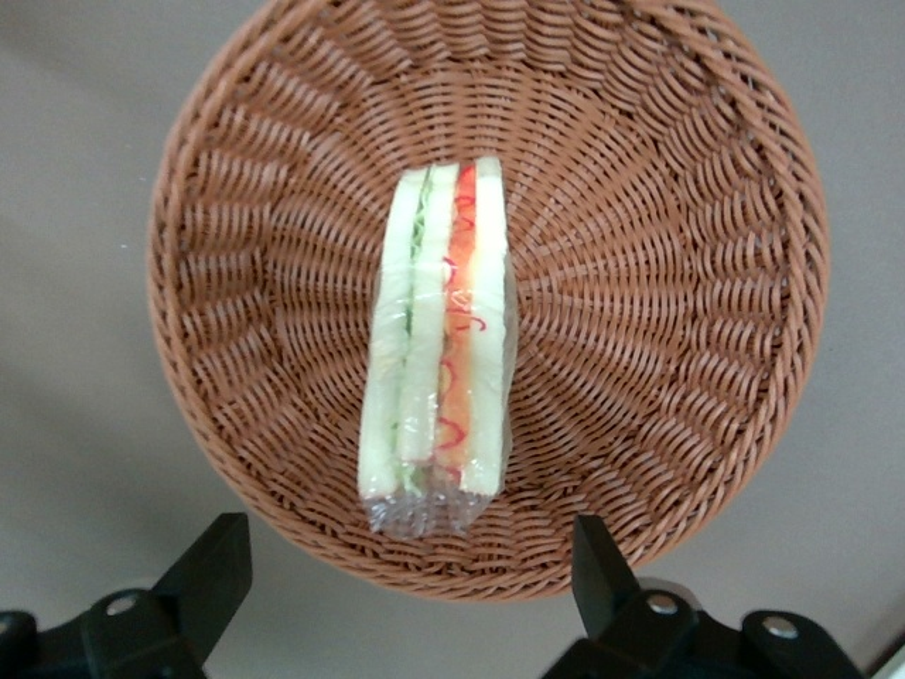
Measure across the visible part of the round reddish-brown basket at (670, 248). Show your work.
Actual size ≈ 29.2 cm
Opposite edges: (150, 299), (825, 299)
Apparent size = 825 − 150 = 675 px
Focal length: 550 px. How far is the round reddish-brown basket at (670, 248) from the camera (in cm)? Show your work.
Distance = focal length × actual size ÷ apparent size = 550 × 29.2 ÷ 675 = 23.8 cm
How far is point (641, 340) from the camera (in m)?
0.275
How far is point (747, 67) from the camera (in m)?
0.207
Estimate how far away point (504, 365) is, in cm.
20.4
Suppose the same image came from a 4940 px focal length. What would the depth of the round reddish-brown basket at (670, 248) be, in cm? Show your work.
Distance = focal length × actual size ÷ apparent size = 4940 × 29.2 ÷ 675 = 213.7 cm
